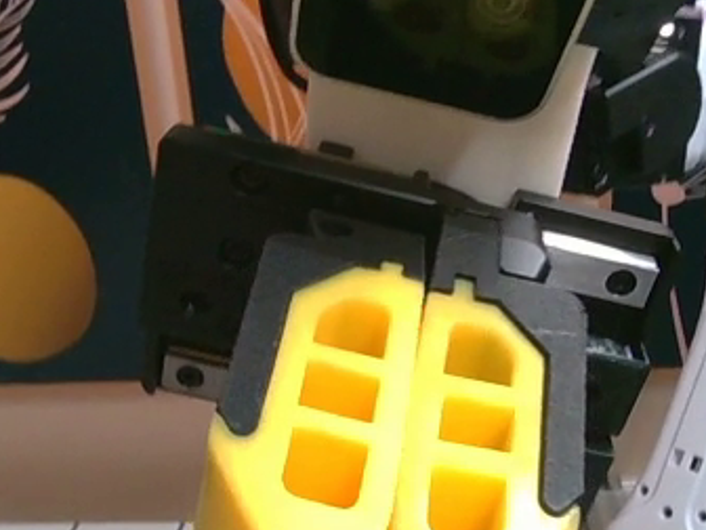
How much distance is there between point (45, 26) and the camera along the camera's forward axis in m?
0.698

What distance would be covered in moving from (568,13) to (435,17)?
0.066 feet

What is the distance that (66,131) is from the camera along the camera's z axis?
0.727 meters

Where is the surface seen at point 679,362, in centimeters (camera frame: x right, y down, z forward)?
(29.6, 8.8, 73.8)

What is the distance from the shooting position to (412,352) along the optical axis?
120 millimetres

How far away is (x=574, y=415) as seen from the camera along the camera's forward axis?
118 millimetres

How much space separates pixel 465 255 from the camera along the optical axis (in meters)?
0.136

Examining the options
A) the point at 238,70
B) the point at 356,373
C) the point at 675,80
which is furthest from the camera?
the point at 238,70

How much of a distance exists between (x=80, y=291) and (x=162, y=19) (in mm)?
260

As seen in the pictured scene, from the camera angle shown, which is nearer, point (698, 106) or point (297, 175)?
point (297, 175)

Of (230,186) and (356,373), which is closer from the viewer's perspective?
(356,373)

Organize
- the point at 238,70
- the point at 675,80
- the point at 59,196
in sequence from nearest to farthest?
the point at 675,80
the point at 238,70
the point at 59,196

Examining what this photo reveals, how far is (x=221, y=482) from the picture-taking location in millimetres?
104

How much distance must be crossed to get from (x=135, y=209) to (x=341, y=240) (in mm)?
640

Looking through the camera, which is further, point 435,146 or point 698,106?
point 698,106

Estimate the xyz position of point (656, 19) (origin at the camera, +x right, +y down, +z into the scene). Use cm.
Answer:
(4.7, -3.8, 12.6)

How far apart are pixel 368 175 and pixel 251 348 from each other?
0.046m

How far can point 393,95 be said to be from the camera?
0.156m

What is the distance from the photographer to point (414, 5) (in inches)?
5.02

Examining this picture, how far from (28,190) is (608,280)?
2.231ft

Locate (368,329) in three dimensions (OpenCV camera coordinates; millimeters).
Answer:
(3, 10, 127)

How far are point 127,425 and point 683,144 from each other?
0.659 meters

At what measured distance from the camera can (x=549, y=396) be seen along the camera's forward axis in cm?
11.9
